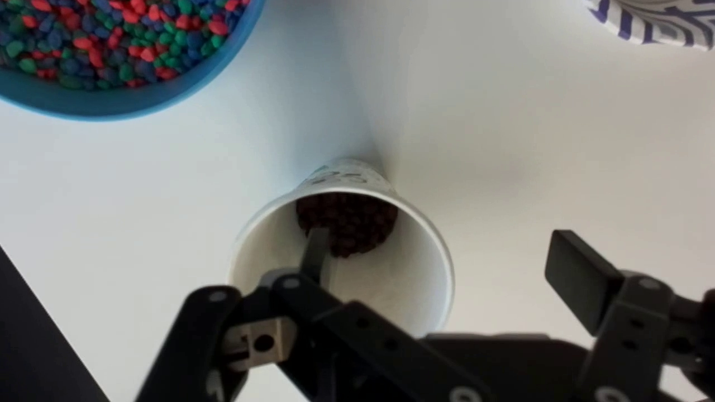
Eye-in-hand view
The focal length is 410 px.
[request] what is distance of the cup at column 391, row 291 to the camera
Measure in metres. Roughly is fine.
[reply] The cup at column 391, row 291 sits about 0.21 metres away.
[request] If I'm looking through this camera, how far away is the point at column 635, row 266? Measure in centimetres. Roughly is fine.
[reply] Estimated at 28 centimetres.
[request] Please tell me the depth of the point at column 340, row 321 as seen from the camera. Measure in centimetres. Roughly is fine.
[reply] 9 centimetres or so.
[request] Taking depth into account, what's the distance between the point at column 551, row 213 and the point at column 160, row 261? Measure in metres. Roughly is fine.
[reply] Around 0.26 metres, point to point.
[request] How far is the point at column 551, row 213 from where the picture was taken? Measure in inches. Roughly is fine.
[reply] It's 11 inches away.
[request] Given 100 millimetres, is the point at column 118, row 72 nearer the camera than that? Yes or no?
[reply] No
